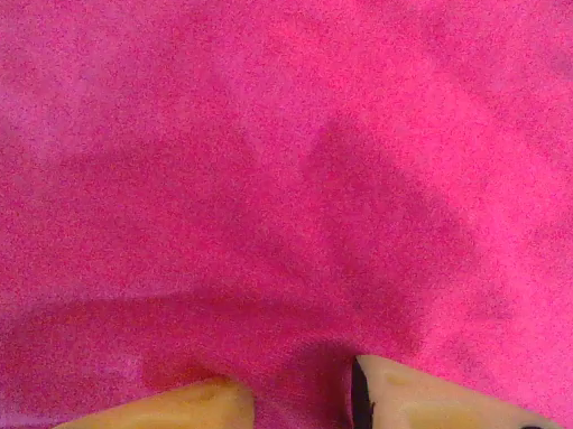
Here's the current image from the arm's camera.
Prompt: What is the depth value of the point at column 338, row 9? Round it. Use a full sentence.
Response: In this image, the depth of the point at column 338, row 9 is roughly 7 cm.

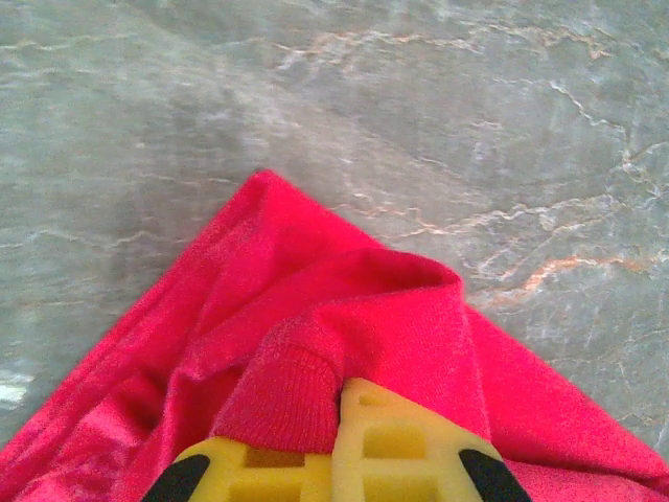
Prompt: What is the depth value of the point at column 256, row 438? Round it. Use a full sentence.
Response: In this image, the depth of the point at column 256, row 438 is roughly 7 cm.

